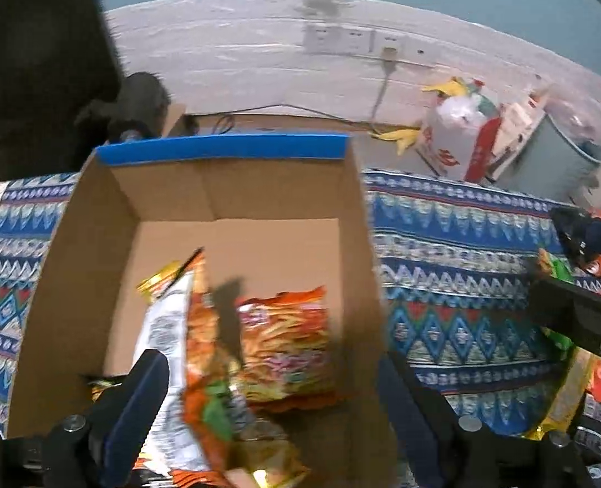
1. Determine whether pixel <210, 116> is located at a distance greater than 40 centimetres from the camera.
yes
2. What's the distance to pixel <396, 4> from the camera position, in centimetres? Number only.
64.1
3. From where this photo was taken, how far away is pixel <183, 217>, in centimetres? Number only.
34.1
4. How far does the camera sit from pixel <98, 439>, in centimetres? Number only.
5.9
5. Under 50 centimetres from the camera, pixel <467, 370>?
yes
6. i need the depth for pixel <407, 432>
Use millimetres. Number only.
79
